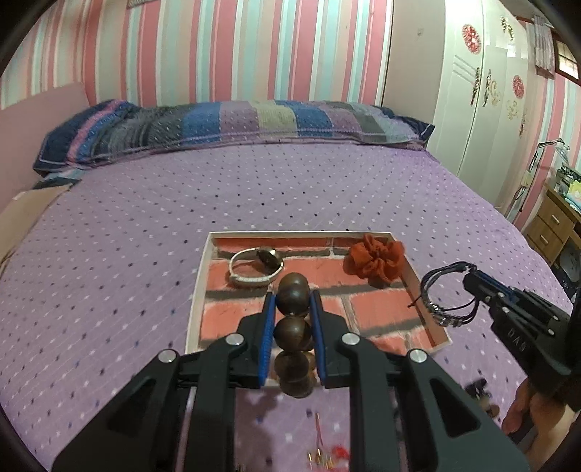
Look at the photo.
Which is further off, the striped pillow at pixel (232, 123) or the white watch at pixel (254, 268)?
the striped pillow
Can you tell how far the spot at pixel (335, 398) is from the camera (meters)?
approximately 0.206 meters
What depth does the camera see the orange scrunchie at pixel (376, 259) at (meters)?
approximately 0.346 meters
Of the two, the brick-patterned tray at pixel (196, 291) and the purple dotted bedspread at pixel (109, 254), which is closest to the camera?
the brick-patterned tray
